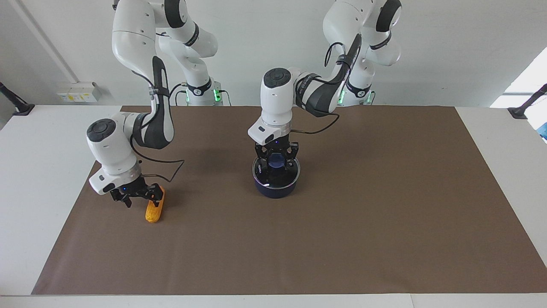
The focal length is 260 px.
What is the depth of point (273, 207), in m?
0.942
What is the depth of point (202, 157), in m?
1.068
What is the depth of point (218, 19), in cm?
154.4
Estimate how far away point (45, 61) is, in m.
1.735
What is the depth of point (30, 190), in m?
0.968
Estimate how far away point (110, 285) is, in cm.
78.7
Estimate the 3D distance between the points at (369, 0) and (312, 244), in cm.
75.1
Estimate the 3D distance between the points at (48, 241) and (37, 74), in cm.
154.4
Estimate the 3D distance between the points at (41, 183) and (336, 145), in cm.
115.3
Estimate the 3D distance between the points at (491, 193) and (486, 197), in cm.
3.4
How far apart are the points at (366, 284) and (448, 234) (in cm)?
34.8
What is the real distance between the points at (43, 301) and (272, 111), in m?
0.860
